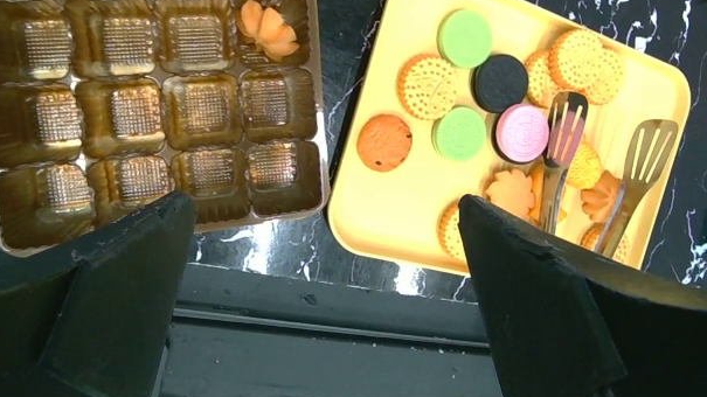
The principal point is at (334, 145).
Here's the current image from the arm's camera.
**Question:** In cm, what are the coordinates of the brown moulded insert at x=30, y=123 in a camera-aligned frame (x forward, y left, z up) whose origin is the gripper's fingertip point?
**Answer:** (11.9, 17.9, 3.3)

